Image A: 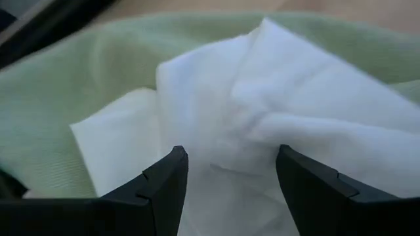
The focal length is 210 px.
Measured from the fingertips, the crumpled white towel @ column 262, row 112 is three centimetres away.
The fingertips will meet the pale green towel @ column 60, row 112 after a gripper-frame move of thirteen centimetres to the left, one centimetre up and six centimetres forward.
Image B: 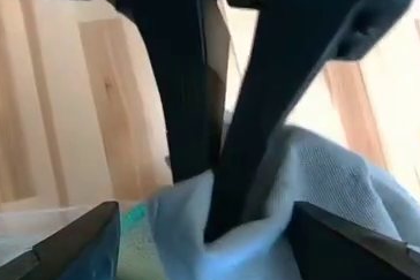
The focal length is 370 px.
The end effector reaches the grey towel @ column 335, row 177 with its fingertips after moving four centimetres to the right, one centimetre up and one centimetre forward.
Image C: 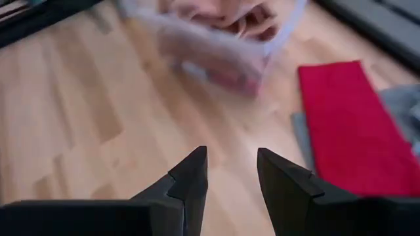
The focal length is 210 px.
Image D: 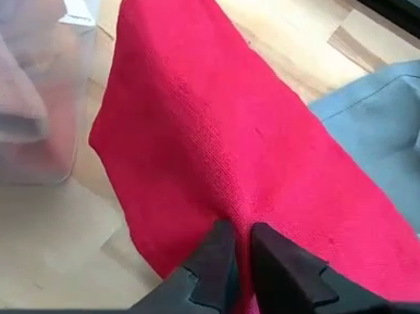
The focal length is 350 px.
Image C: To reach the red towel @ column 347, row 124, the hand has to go right.
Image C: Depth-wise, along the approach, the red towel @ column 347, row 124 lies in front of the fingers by twenty-one centimetres.
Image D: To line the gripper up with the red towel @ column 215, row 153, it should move one centimetre to the left and two centimetres up.
